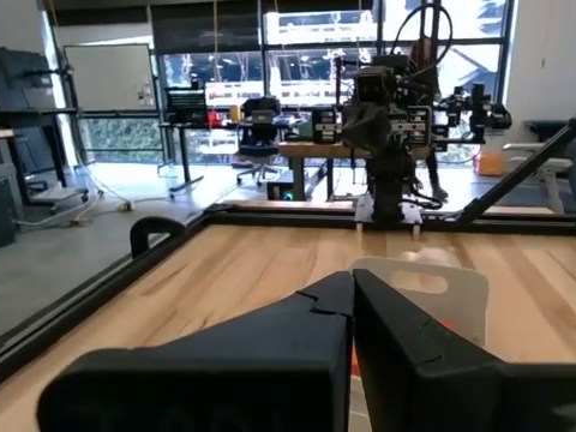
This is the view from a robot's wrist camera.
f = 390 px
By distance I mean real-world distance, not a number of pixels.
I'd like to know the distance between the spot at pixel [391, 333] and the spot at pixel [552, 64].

Somewhere around 4.92 m.

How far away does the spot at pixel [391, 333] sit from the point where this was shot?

The spot at pixel [391, 333] sits about 0.07 m away.

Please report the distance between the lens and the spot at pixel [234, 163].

Maybe 4.83 m.

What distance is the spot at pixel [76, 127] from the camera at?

About 5.03 m from the camera.

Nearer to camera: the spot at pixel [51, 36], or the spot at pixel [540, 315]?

Pretty sure it's the spot at pixel [540, 315].

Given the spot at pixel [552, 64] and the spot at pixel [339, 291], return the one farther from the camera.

The spot at pixel [552, 64].

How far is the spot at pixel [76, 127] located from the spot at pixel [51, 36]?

The distance is about 1.15 m.

